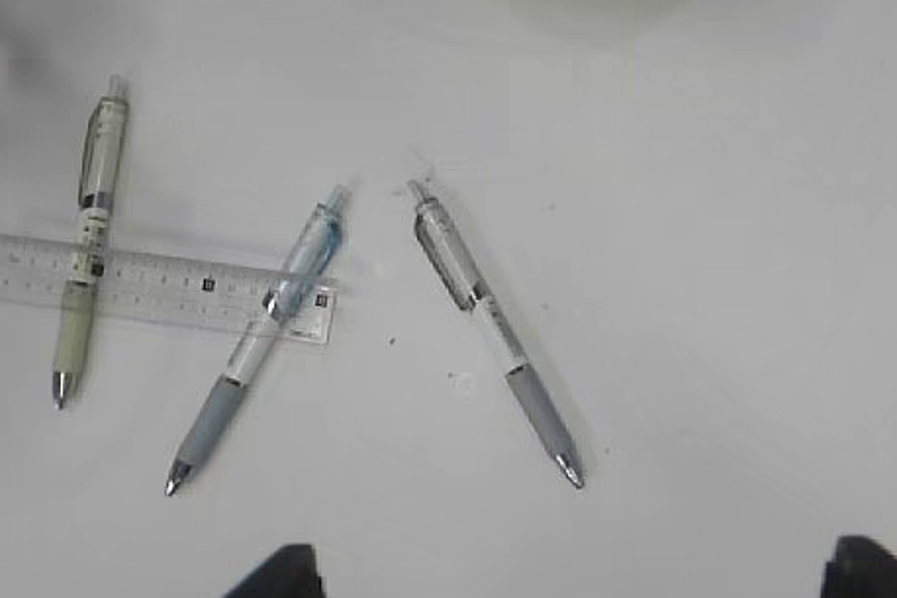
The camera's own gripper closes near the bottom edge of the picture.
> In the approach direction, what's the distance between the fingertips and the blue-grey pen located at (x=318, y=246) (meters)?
0.303
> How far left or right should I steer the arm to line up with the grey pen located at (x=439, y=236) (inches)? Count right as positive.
-1.9
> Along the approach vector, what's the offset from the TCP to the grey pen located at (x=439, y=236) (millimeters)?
296
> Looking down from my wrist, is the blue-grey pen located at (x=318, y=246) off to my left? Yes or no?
yes
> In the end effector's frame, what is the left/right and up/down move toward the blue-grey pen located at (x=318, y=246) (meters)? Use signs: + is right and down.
-0.101, 0.051
